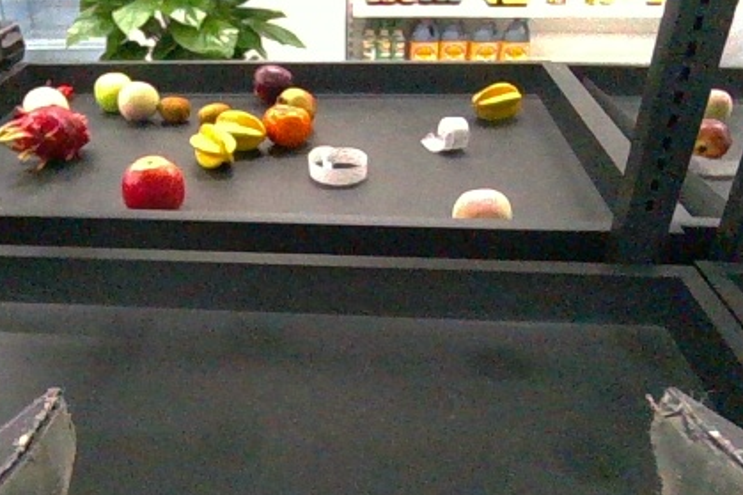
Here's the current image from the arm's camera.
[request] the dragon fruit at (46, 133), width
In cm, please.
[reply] It's about 9.0 centimeters across.
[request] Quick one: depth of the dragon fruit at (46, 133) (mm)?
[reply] Maybe 1188 millimeters.
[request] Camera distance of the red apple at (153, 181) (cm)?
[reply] That's 104.5 centimeters.
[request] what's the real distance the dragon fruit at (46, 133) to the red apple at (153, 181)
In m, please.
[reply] Roughly 0.270 meters.
